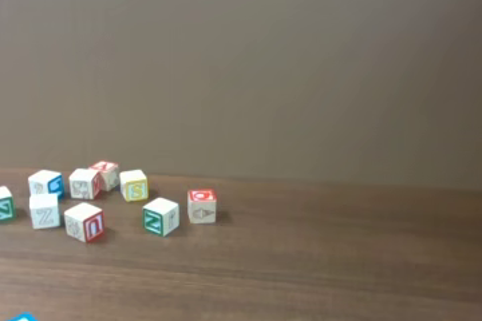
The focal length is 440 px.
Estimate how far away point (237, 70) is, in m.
0.57
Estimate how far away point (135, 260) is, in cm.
44.7
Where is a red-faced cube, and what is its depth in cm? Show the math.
Position in the image: (202, 201)
Edge pixels: (202, 189), (202, 222)
Size in pixels = 222 − 189 = 33 px
Actual size ≈ 4.0 cm
Distance = focal length × actual size / size in pixels = 440 × 4.0 / 33 = 53.3 cm
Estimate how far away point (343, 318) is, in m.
0.37
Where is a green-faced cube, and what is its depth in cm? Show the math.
Position in the image: (161, 213)
Edge pixels: (161, 198), (161, 236)
Size in pixels = 236 − 198 = 38 px
Actual size ≈ 4.3 cm
Distance = focal length × actual size / size in pixels = 440 × 4.3 / 38 = 49.8 cm
